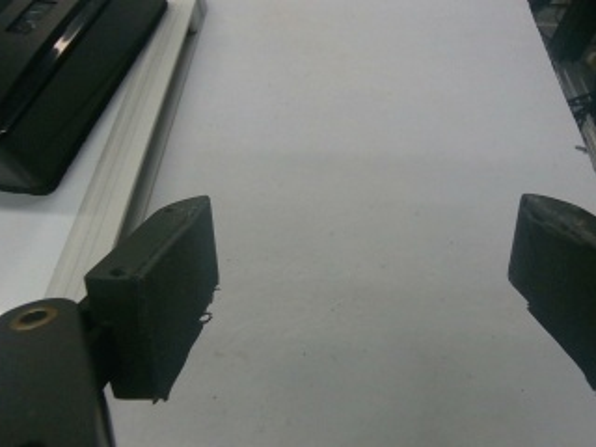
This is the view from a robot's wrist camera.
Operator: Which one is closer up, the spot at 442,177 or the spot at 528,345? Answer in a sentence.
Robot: The spot at 528,345 is closest.
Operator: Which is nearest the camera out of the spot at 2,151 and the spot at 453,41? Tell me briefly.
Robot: Closer: the spot at 2,151
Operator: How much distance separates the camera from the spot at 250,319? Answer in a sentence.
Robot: It's roughly 0.137 m from the lens.
